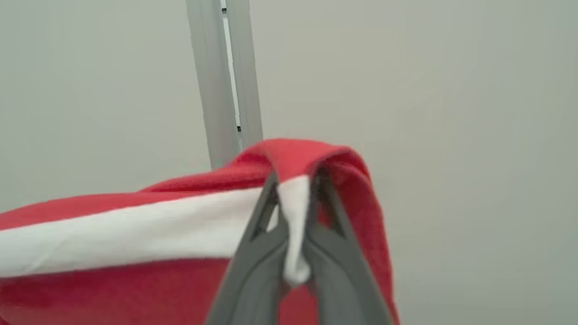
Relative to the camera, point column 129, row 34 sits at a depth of fifty-one centimetres.
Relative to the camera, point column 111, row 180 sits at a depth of sixty centimetres.
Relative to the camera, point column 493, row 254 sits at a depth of forty-five centimetres.
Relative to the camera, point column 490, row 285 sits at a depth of forty-six centimetres.
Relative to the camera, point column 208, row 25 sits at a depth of forty-seven centimetres.
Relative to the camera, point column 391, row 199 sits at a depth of forty-seven centimetres.
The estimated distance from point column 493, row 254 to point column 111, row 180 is fifty-two centimetres.
